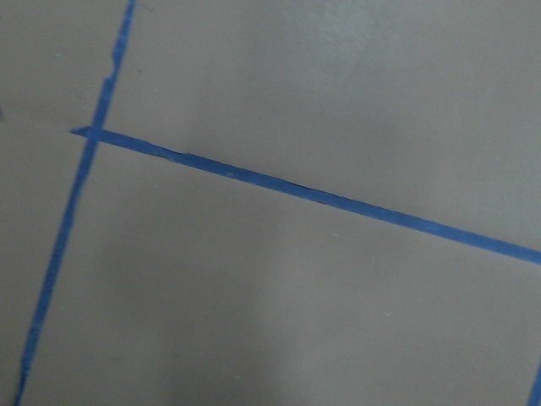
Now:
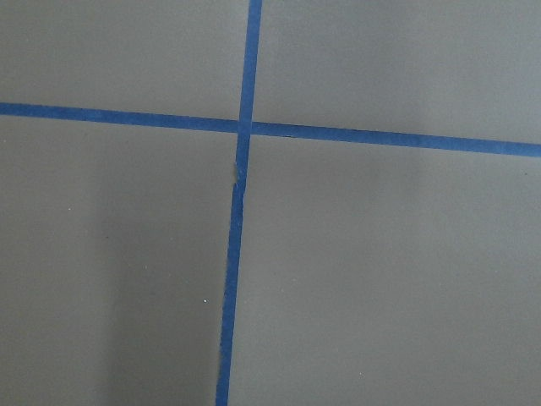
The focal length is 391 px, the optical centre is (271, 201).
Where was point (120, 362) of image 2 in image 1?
out of view
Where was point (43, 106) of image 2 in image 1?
[379, 206]
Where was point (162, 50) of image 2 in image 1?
[507, 174]
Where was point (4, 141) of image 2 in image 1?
[333, 233]
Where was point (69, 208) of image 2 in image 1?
[385, 311]
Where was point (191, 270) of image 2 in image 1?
[492, 393]
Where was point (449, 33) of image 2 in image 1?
out of view
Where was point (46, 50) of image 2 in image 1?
[392, 152]
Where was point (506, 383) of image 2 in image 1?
out of view
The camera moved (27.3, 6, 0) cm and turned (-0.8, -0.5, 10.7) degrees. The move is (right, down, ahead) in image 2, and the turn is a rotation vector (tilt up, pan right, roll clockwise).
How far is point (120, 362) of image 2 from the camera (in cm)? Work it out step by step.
Match in image 1: out of view, so can't triangulate
Depth ≈ 31.8 cm
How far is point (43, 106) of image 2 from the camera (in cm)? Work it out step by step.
Match in image 1: (379, 206)
Lens distortion: small
Without the rotation = (379, 206) rotated by (0.8, 0.5, -10.7) degrees = (381, 180)
Parallax in x = 381 - 43 = 338 px
Pixels from centre = 381 - 271 = 110 px
Depth = (focal length * move right - pixels from centre * move ahead) / parallax = (391 * 27.3 - 110 * 0) / 338 = (10674.3 - 0) / 338 = 10674.3 / 338 = 31.6 cm
